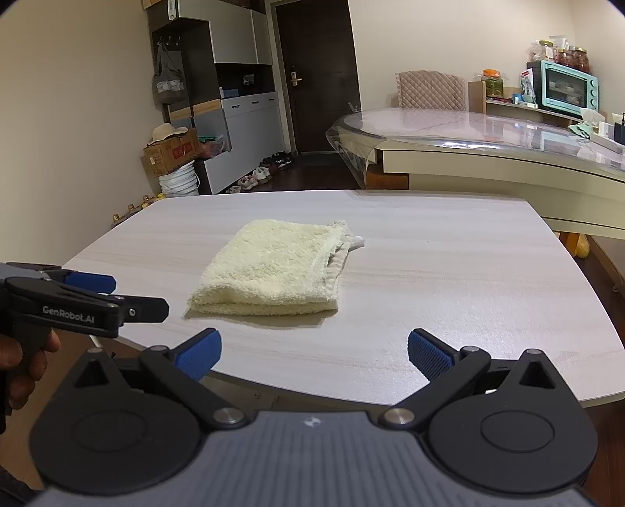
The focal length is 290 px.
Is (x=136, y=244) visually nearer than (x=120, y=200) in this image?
Yes

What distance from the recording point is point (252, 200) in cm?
52.2

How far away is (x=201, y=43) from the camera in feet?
6.074

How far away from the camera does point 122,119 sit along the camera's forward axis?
158.6 centimetres

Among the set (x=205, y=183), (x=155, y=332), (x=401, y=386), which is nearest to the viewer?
(x=401, y=386)

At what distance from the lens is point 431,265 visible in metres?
0.289

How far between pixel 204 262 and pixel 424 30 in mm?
1897

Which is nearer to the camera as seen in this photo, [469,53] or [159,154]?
[469,53]

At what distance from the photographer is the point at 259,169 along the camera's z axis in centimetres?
275.1

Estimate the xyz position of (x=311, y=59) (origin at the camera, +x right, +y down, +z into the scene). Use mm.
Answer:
(-17, -2413, 2808)

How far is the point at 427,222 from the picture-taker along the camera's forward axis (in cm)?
36.9

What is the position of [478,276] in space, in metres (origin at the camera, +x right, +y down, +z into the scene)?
(0.168, 0.012, 0.262)

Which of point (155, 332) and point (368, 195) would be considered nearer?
point (155, 332)

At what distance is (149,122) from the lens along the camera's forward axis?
183.8cm

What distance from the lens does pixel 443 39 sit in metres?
1.254

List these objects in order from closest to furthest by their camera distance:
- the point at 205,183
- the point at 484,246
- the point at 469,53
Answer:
the point at 484,246 → the point at 469,53 → the point at 205,183

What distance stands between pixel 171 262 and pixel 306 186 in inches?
88.15

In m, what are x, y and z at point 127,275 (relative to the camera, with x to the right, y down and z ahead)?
(-0.264, 0.015, 0.354)

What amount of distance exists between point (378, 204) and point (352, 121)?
34.9cm

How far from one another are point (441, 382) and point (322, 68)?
3.600 metres

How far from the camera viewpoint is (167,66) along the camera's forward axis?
1801mm

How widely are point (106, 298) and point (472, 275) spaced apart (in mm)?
313

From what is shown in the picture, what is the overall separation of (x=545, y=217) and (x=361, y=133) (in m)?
0.400
